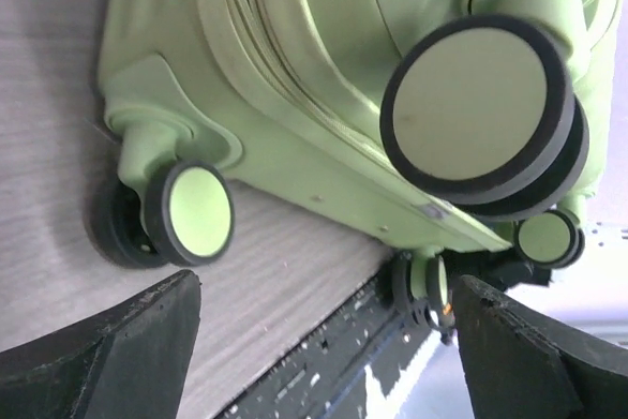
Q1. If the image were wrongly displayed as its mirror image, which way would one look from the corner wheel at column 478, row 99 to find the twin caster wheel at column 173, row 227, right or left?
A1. right

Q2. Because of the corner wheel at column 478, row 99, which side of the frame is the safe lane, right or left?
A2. left

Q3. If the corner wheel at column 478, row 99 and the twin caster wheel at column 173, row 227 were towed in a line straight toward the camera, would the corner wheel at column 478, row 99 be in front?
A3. yes

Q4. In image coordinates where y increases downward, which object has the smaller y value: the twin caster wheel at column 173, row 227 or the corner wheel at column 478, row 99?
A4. the corner wheel

